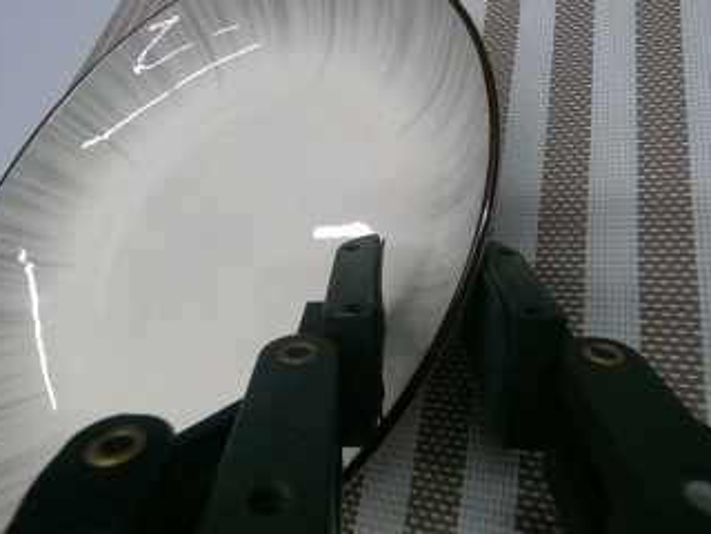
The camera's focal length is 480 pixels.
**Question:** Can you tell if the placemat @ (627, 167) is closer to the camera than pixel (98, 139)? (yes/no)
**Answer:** yes

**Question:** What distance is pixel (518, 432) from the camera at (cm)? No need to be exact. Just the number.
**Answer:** 7

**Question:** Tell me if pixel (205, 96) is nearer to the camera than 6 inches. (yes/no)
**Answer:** no

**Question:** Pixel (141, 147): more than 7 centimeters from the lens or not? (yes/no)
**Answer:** yes

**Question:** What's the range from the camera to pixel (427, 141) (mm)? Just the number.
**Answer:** 121

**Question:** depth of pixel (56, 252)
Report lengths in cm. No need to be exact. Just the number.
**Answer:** 19

